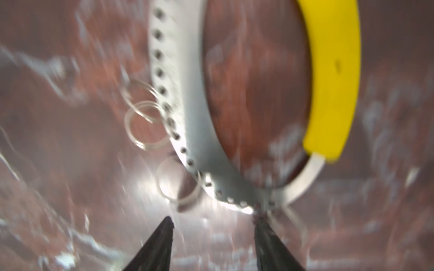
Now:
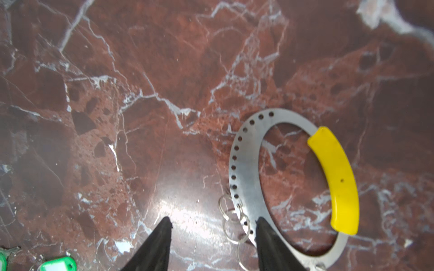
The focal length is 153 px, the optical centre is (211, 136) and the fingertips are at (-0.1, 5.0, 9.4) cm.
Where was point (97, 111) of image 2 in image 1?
out of view
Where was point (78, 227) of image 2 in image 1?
[10, 251]
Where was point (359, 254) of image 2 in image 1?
[344, 206]
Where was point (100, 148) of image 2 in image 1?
out of view
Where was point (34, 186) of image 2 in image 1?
out of view
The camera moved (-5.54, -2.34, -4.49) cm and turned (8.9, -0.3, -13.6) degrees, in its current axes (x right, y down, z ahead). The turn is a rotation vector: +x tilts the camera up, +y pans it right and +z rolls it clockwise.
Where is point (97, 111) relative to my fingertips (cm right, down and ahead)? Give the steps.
Same point in image 1: out of view, so can't triangulate
Depth by eye ≈ 15.6 cm
Right of the camera ≈ -11.6 cm
Down from the camera ≈ -2.4 cm
From the fingertips = (right, down, depth) − fingertips = (-11.6, -2.4, 15.6) − (-0.1, 5.0, 9.4) = (-11.5, -7.4, 6.2) cm
If I closed now, would that point be between the fingertips? no
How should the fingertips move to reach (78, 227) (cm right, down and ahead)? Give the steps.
Same point in image 1: (10, 251)
Lens distortion: small
Corrected for the turn = (10, 251) rotated by (-8.9, 0.3, 13.6) degrees = (-37, 232)
Parallax in x = -37 − 78 = -115 px
Pixels from centre = -37 − 211 = -248 px
Depth = (focal length × move right − pixels from centre × move ahead) / parallax = (153 × (-5.54) − (-248) × (-4.49)) / (-115) = (-847.62 − 1113.52) / (-115) = -1961.14 / (-115) = 17.1 cm
Right of the camera ≈ -15.0 cm
Down from the camera ≈ 9.6 cm
From the fingertips = (right, down, depth) − fingertips = (-15.0, 9.6, 17.1) − (-0.1, 5.0, 9.4) = (-14.9, 4.6, 7.7) cm
If I closed now, would that point be between the fingertips? no
